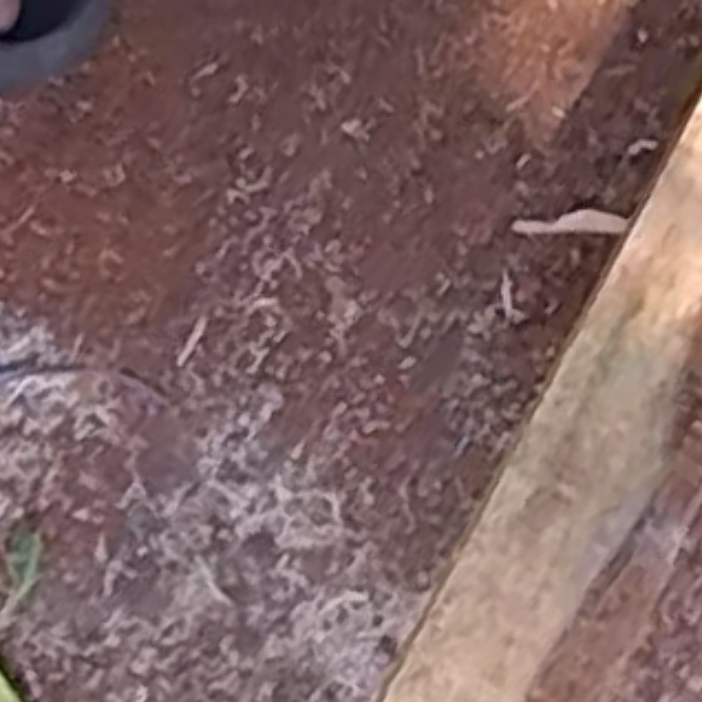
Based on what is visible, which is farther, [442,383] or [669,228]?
[442,383]

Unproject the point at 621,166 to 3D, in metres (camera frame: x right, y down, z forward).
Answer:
(0.111, -0.076, 0.575)

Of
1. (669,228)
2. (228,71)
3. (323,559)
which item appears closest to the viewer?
(669,228)

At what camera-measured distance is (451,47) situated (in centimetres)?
58.6

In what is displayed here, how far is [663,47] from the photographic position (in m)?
0.593

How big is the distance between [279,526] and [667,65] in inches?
9.95

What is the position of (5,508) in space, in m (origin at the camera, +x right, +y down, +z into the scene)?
(-0.128, 0.058, 0.526)

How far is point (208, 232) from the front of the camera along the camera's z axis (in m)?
0.559

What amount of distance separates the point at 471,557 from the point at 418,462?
118 millimetres

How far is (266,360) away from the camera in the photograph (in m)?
0.545

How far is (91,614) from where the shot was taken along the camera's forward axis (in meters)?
0.517

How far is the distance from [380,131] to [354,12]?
5.6 cm

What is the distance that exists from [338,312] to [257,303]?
32 millimetres

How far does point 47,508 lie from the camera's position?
1.729ft

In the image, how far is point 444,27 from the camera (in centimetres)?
58.8

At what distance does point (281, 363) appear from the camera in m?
0.545

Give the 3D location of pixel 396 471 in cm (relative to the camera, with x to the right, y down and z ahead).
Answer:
(1.7, 4.5, 53.6)

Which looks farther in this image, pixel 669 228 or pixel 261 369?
pixel 261 369

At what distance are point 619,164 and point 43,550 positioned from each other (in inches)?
10.80

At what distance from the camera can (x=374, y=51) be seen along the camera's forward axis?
584 millimetres

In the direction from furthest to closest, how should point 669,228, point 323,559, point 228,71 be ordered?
point 228,71 → point 323,559 → point 669,228

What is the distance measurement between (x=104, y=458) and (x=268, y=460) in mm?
61

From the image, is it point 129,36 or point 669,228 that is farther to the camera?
point 129,36
